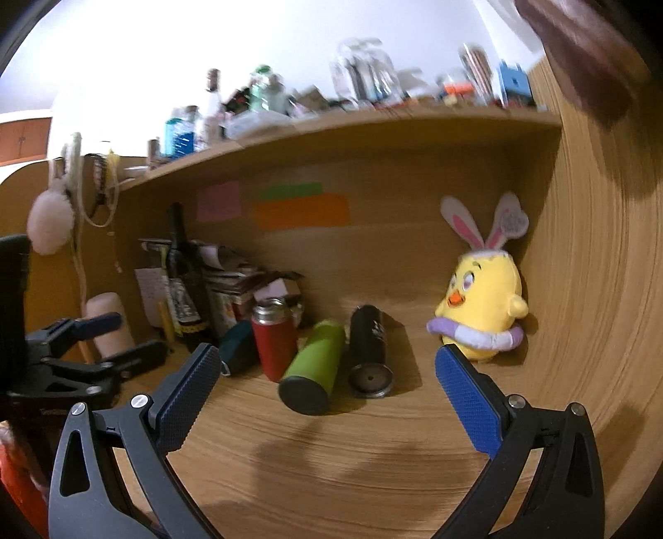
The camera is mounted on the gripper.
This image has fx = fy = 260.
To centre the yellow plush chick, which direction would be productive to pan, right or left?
right
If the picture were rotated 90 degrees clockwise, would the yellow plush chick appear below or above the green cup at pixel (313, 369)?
below
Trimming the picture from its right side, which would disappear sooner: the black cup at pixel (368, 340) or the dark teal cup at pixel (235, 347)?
the black cup
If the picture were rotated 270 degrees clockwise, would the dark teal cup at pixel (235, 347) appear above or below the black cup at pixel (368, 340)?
below
